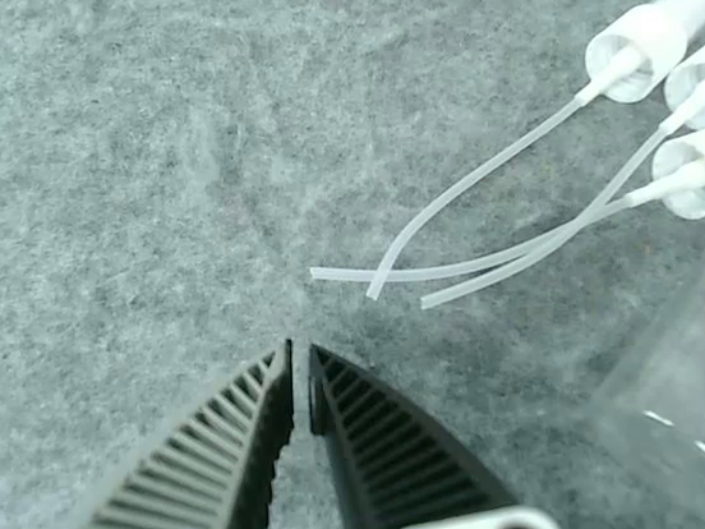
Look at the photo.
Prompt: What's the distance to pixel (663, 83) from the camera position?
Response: 0.181 m

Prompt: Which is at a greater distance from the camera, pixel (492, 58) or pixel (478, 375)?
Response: pixel (492, 58)

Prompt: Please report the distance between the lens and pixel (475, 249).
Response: 0.169 m

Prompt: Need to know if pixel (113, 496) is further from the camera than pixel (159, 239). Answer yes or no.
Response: no

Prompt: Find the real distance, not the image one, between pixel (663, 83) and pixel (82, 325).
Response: 0.191 m

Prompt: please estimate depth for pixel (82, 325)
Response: 0.170 m

